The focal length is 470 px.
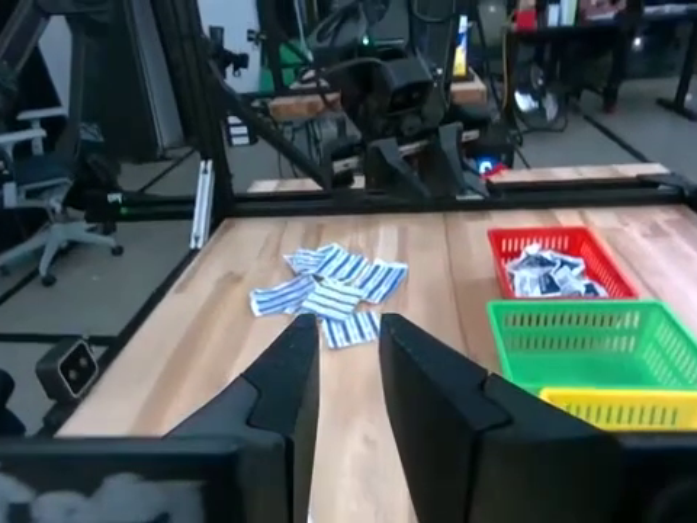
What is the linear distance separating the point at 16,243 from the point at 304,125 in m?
2.049

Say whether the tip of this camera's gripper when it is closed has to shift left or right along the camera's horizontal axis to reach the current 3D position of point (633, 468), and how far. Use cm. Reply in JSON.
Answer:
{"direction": "right", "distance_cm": 2.0}

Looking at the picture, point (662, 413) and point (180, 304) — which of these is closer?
point (662, 413)

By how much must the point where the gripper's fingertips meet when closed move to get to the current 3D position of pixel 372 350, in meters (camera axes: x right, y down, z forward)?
(0.021, 0.073, 0.381)

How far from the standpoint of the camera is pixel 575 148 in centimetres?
343.0

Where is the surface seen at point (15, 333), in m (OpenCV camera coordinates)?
(-1.491, 0.322, 2.003)

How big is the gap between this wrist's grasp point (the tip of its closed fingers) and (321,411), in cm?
33.5

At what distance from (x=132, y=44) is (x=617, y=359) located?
3.643 m

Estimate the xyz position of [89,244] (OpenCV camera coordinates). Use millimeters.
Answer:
(-1578, -101, 2767)

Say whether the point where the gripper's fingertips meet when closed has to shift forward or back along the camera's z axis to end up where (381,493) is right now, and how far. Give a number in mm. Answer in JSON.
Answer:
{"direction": "forward", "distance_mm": 241}

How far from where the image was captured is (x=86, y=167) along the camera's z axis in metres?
0.781

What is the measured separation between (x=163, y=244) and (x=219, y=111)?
2.130 meters

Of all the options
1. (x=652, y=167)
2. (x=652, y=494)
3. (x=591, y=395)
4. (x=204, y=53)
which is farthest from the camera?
(x=652, y=167)

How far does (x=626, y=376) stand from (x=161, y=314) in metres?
0.496

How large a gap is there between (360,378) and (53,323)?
2099mm

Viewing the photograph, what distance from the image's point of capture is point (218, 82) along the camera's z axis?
724 mm

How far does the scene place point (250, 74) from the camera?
213.3cm

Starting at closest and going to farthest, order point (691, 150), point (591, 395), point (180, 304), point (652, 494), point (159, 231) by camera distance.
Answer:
point (652, 494), point (591, 395), point (180, 304), point (159, 231), point (691, 150)

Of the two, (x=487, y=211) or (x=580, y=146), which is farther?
(x=580, y=146)

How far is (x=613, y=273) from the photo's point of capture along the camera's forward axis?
0.496 m

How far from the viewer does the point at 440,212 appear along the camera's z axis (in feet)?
2.545

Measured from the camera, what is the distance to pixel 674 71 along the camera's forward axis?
4357 millimetres

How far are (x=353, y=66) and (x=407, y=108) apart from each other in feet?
0.236

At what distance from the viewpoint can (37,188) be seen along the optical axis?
7.546 ft

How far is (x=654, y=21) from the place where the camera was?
388.8cm

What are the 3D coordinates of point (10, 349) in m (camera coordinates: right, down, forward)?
(-1.439, 0.376, 1.907)

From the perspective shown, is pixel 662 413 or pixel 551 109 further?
pixel 551 109
